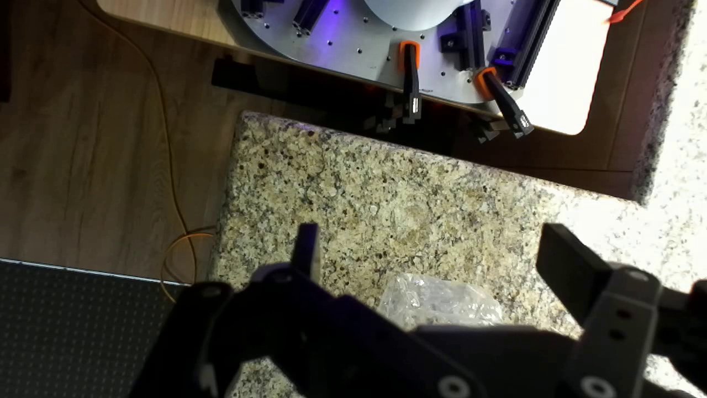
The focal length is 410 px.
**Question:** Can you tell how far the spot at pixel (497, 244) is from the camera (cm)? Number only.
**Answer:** 53.8

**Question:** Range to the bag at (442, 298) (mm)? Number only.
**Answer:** 479

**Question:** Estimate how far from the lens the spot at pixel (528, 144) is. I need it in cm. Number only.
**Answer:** 90.5

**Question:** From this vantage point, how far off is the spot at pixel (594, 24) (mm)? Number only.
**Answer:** 601

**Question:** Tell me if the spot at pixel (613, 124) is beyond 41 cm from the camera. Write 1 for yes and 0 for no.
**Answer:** 1

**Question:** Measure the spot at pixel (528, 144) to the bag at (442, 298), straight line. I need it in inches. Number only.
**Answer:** 22.2

